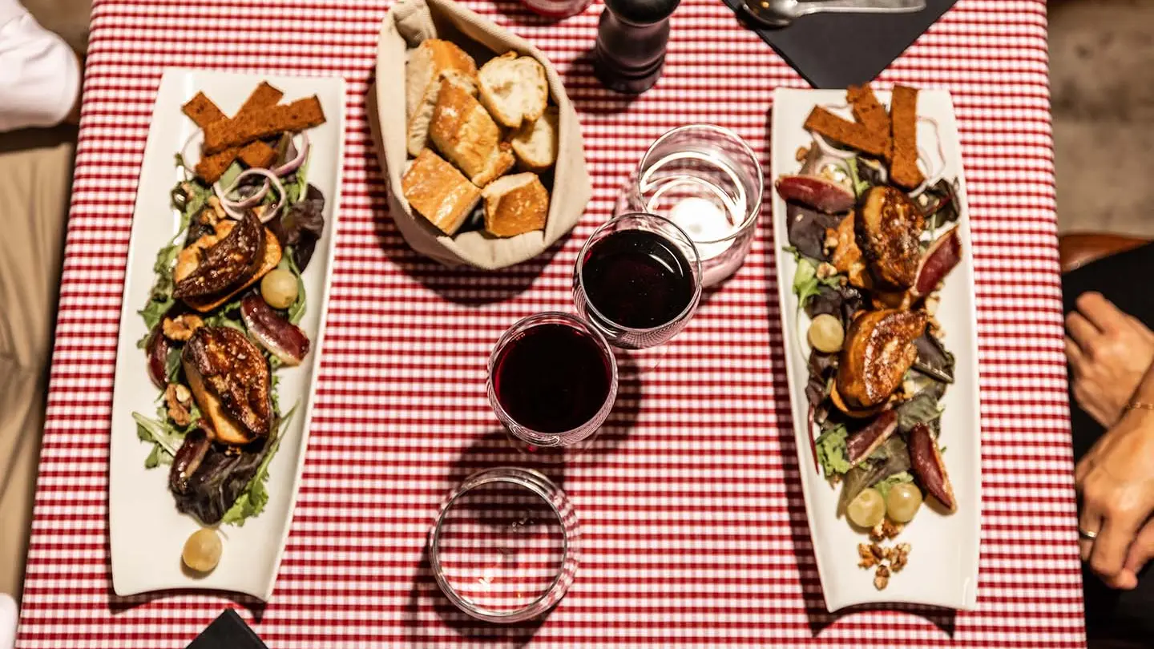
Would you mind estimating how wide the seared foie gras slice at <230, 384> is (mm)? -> My estimate is 51 mm.
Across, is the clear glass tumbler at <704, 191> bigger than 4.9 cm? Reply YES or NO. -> YES
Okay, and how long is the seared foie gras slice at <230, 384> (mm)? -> Roughly 79 mm.
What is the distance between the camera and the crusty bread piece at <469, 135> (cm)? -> About 71.7 cm from the camera.
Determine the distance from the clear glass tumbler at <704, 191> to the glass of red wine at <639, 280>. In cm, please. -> I'd say 10.2 cm.
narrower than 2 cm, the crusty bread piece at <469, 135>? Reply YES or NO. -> NO
